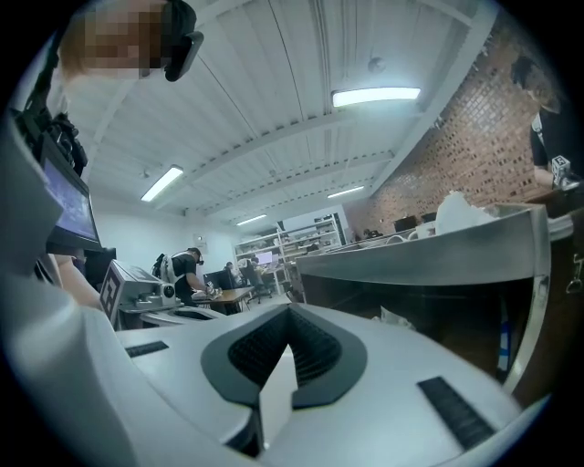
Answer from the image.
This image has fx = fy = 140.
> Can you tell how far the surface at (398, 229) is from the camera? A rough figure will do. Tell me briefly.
2.5 meters from the camera.
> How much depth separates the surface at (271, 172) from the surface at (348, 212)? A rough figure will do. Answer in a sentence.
The gap is 1.4 meters.
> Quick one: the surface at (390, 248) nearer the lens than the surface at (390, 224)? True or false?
True
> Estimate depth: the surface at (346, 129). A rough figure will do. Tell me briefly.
Around 1.9 meters.
